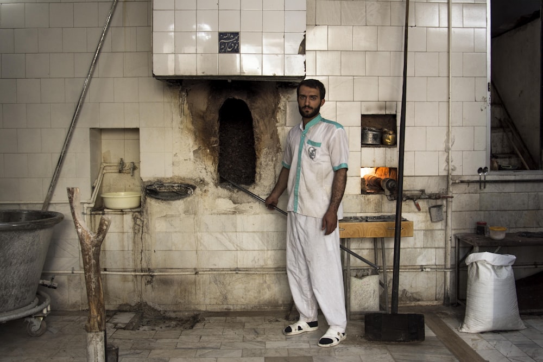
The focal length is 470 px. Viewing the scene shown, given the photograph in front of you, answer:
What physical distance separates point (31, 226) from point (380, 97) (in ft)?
9.09

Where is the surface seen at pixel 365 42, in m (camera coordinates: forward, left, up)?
(3.81, -0.77, 1.13)

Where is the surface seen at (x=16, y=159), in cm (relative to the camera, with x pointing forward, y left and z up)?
(384, 210, 17)

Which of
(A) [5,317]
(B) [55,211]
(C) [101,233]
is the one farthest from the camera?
(B) [55,211]

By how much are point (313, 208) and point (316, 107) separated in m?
0.71

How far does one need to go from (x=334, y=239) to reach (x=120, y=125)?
197cm

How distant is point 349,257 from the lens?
11.8 ft

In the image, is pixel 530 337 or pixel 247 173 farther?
pixel 247 173

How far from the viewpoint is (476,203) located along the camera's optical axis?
155 inches

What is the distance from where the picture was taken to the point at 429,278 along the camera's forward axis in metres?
3.96

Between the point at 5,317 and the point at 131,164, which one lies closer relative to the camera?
the point at 5,317

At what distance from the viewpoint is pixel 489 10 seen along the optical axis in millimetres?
3891

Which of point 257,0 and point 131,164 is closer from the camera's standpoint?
point 257,0

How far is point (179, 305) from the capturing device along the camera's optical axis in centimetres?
388

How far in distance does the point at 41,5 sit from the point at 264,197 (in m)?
2.38

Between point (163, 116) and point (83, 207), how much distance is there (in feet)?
3.26

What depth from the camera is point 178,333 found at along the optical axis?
136 inches

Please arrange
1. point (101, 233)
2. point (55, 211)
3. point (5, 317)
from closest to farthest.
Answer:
point (101, 233), point (5, 317), point (55, 211)

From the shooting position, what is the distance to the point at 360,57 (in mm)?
3816

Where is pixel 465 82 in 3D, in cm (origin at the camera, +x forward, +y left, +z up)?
(389, -162, 82)

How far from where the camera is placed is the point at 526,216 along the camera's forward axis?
3.99 meters

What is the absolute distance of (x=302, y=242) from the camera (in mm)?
3361

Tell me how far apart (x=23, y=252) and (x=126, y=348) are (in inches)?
36.9
